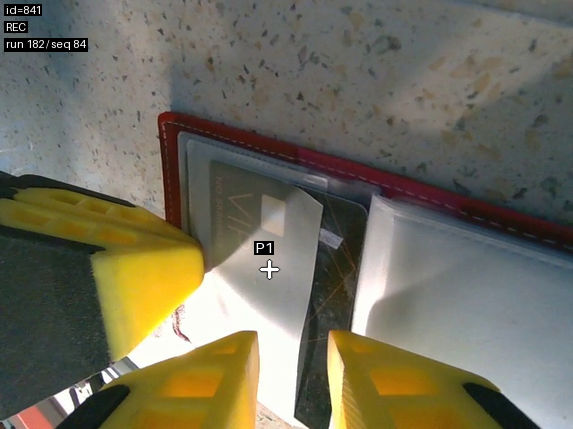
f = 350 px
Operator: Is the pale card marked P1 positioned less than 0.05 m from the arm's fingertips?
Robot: Yes.
